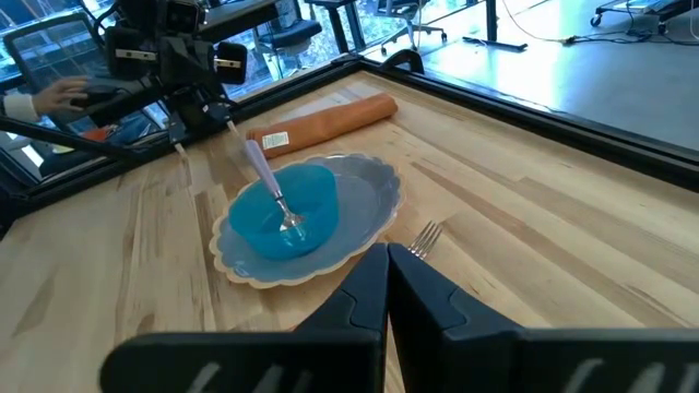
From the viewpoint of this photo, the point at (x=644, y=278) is 27cm away.
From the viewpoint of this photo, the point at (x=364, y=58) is 82cm away.
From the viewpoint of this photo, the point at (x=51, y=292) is 44cm away.
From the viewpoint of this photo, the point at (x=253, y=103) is 79cm away.
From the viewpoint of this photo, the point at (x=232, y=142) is 67cm away.
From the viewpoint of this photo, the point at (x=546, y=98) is 241cm away.
